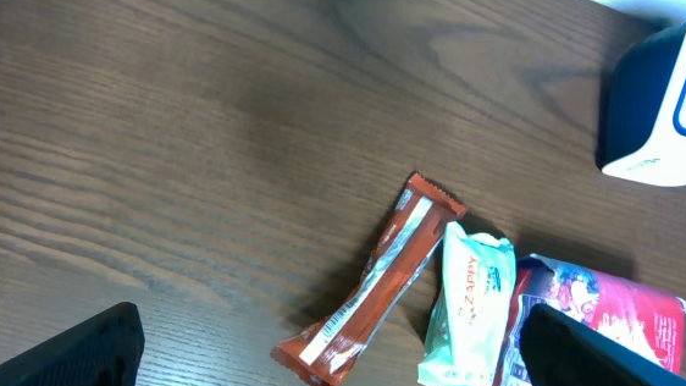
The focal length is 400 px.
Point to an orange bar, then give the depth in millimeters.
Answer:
(371,287), 273 millimeters

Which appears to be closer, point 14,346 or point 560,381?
point 560,381

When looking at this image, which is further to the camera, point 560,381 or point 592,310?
point 592,310

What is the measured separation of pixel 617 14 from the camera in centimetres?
39.0

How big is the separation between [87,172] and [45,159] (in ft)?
0.095

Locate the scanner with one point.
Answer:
(664, 111)

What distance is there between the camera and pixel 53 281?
260 mm

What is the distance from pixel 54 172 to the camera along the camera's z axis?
267 millimetres

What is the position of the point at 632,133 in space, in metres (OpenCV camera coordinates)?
(0.238, -0.049, 0.329)

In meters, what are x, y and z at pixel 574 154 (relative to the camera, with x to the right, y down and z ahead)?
(0.208, -0.035, 0.360)

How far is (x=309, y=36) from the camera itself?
12.56 inches

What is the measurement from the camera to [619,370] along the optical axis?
0.066m

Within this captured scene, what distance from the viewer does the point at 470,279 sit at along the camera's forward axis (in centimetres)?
27.5

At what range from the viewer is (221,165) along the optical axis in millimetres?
292

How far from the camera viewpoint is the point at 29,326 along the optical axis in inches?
9.98

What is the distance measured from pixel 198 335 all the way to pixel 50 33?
243 millimetres

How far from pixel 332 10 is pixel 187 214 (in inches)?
7.93

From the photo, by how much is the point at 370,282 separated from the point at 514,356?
0.371 feet

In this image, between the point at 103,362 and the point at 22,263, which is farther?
the point at 22,263
